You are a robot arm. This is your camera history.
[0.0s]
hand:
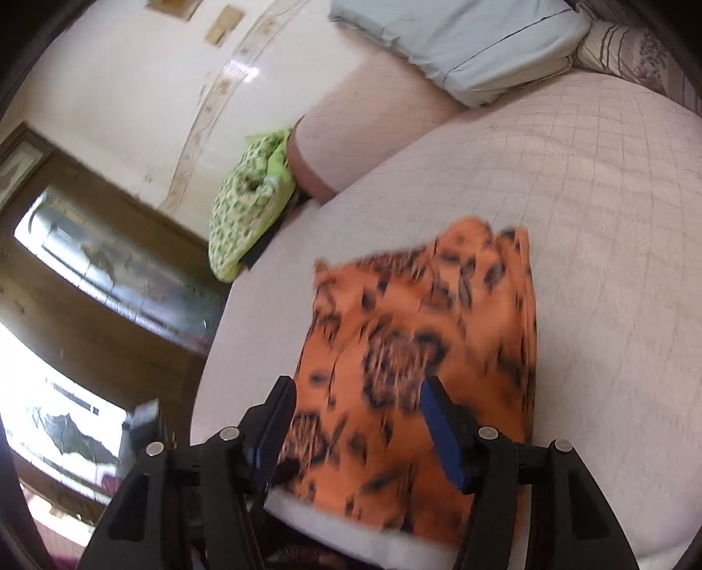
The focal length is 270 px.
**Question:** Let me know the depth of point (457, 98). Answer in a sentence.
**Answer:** Seen from the camera, point (457, 98) lies at a depth of 34.3 cm.

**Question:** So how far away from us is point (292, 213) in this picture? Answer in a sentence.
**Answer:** Measured from the camera, point (292, 213) is 82.5 cm away.

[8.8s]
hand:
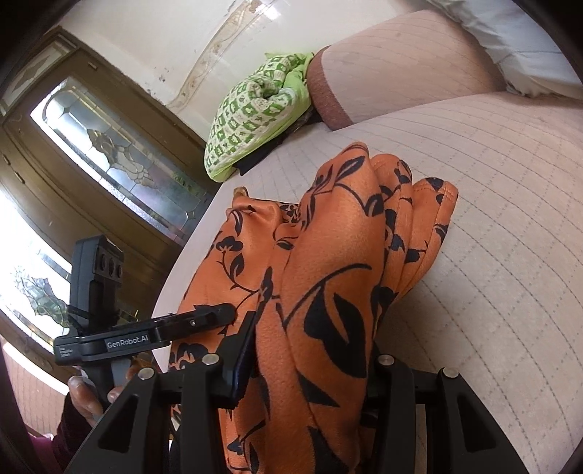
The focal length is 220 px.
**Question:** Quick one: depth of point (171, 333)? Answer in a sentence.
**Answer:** The distance between the lens and point (171, 333) is 14.7 cm.

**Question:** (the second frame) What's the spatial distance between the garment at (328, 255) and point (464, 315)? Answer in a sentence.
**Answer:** The segment joining the garment at (328, 255) and point (464, 315) has a length of 14.5 cm.

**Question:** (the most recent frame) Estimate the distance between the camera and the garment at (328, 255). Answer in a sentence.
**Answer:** The z-distance from the camera to the garment at (328, 255) is 8.0 cm.

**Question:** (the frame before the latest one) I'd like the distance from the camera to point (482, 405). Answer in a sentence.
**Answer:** From the lens, point (482, 405) is about 13.1 cm away.

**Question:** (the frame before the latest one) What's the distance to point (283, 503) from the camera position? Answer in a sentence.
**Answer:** Looking through the camera, point (283, 503) is about 27.4 cm away.

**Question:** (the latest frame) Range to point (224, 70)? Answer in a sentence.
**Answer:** The picture puts point (224, 70) at a depth of 75.7 cm.

